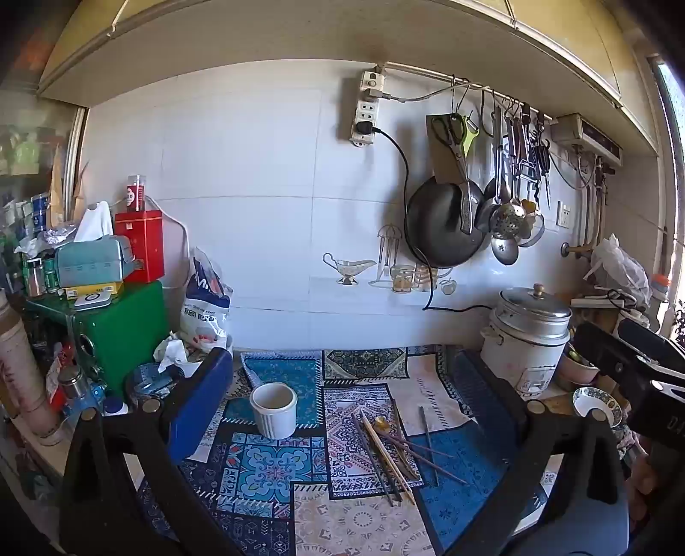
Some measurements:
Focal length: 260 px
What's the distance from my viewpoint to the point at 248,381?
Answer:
612 mm
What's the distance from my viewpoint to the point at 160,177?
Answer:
560 mm
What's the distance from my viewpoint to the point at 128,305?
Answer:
445 mm
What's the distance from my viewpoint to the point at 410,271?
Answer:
675 mm
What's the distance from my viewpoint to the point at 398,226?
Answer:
642 mm
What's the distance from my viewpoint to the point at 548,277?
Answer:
712 mm
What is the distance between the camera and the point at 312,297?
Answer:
676 mm
